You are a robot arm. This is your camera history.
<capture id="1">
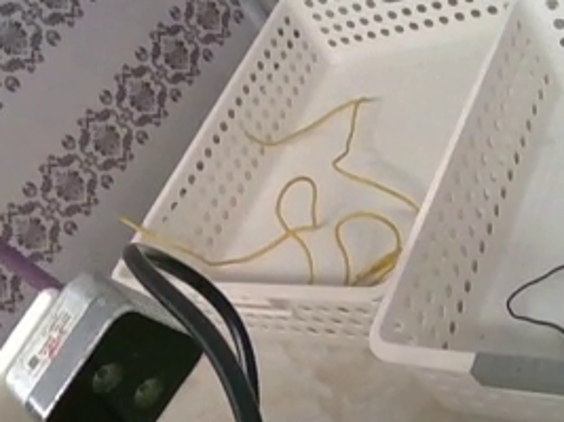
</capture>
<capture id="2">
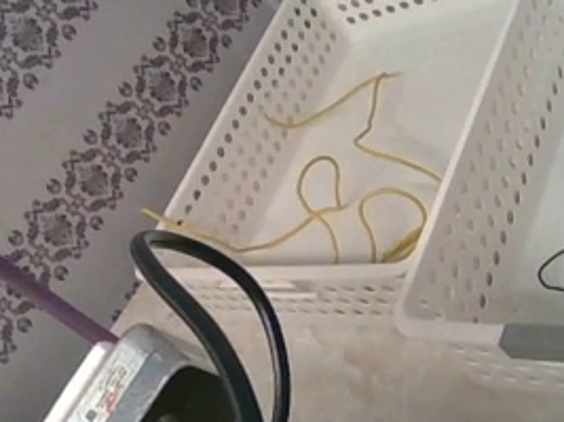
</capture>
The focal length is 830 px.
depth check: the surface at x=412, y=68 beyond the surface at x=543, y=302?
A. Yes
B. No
A
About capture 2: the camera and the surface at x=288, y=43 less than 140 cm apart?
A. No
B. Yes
B
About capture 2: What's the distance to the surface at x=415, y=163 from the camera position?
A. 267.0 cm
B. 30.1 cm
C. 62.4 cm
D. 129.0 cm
C
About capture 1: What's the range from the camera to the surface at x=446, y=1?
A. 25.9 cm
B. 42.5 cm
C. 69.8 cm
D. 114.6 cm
C
